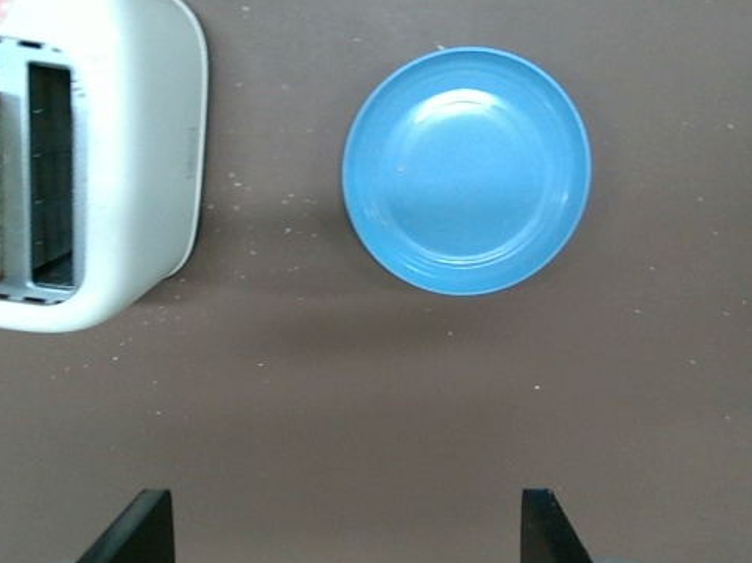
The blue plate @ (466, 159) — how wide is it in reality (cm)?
roughly 19.7 cm

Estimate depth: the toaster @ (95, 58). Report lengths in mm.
roughly 325 mm

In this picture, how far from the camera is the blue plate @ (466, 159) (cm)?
roughly 49.9 cm

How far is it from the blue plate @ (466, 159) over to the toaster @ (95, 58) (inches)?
roughly 11.2 in

